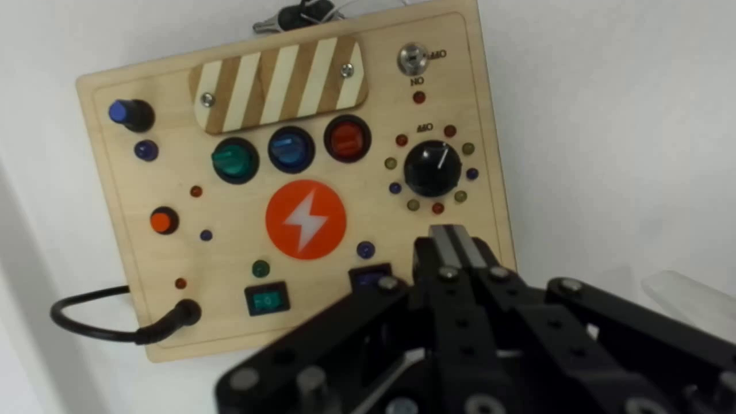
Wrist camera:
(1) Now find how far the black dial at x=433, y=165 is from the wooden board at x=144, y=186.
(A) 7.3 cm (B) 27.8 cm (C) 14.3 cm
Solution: (C)
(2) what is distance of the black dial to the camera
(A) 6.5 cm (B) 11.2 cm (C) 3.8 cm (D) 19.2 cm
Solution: (D)
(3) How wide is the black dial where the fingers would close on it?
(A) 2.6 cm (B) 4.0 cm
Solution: (A)
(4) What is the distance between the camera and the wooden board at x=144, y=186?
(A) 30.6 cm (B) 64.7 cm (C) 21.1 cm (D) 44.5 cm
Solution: (C)
